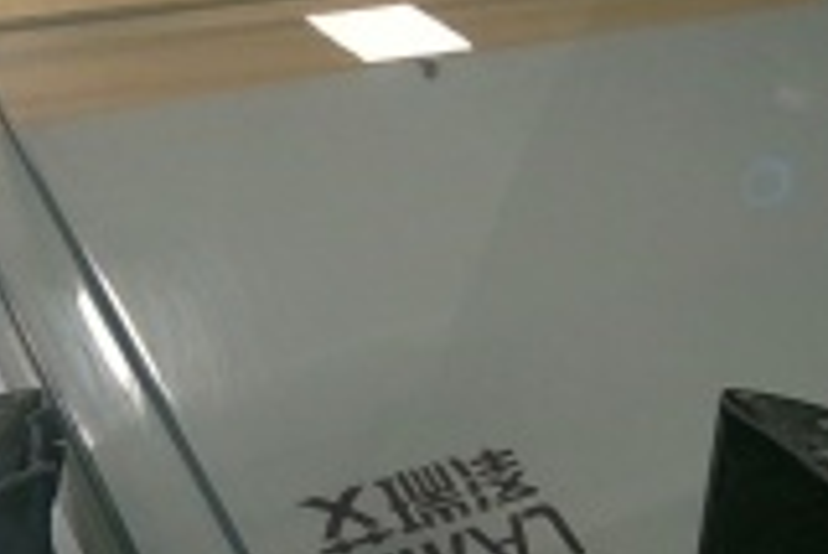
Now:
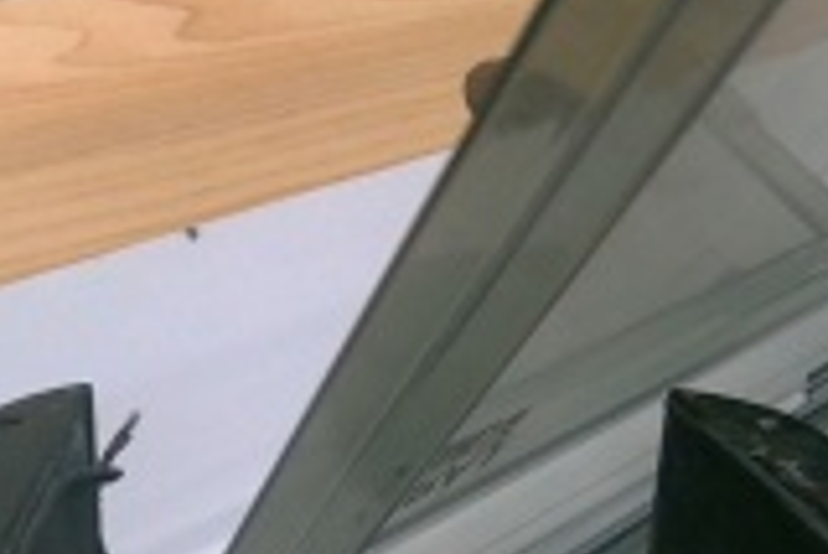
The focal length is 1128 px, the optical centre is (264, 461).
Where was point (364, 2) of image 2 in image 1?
out of view
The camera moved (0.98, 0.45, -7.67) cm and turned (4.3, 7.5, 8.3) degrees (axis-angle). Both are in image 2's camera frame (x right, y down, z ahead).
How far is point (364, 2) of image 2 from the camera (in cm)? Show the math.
Match in image 1: out of view, so can't triangulate
Estimated depth ≈ 34.8 cm
